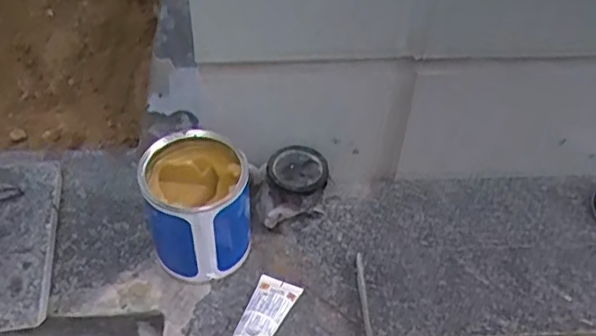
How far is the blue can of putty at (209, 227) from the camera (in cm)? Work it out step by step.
Opposite edges: (196, 128), (195, 282)
Physical span: about 15.3 cm
Span in the image = sqrt((196 - 195)^2 + (282 - 128)^2) = 154 px
Focal length: about 590 px
Distance from the camera = focal length * physical span / span in the image = 590 * 15.3 / 154 = 58.6 cm
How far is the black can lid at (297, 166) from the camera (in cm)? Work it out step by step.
Opposite edges: (266, 170), (329, 170)
Physical span: about 6.7 cm
Span in the image = 329 - 266 = 63 px
Distance from the camera = focal length * physical span / span in the image = 590 * 6.7 / 63 = 62.7 cm
